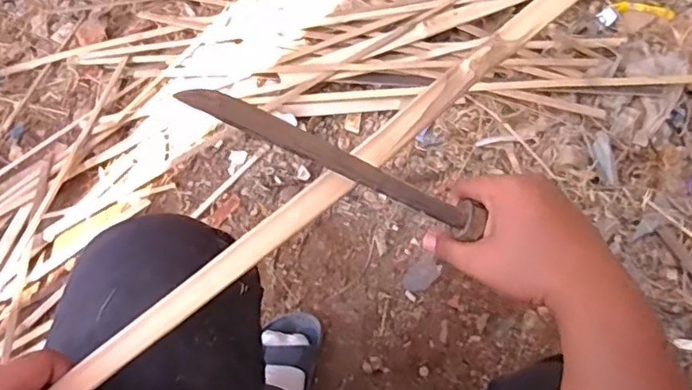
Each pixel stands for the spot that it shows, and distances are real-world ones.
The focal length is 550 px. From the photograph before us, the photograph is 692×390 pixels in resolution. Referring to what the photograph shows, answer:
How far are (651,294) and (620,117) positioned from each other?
0.941 ft

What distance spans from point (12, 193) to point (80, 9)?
432 mm

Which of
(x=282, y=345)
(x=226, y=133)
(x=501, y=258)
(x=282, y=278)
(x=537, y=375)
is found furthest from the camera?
(x=226, y=133)

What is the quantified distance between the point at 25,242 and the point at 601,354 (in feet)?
2.984

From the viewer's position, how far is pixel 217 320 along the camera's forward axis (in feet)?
1.534

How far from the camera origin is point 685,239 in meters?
0.862

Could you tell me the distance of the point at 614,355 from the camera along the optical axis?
32.9cm

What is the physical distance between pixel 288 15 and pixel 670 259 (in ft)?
2.675

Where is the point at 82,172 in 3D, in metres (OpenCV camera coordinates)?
(-0.473, -0.043, 0.998)

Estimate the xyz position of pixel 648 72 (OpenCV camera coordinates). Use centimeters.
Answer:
(52.8, -21.5, 93.4)

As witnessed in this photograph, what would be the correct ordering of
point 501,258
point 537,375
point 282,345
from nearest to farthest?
point 501,258 → point 537,375 → point 282,345

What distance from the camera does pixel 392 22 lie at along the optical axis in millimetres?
1003

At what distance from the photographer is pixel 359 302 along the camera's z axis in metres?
0.881

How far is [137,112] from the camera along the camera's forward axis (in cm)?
103.0

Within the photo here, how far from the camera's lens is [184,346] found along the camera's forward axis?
448 mm

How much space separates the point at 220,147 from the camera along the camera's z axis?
99.9cm

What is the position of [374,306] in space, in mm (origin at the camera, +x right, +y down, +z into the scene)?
(46, 174, 875)

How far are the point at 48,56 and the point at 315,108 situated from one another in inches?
22.80

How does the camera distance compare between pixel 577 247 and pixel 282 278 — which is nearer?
pixel 577 247

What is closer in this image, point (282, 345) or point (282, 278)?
point (282, 345)

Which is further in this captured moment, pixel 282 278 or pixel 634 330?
pixel 282 278

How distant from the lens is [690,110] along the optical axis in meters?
0.935

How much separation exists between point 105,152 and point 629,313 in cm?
93.0
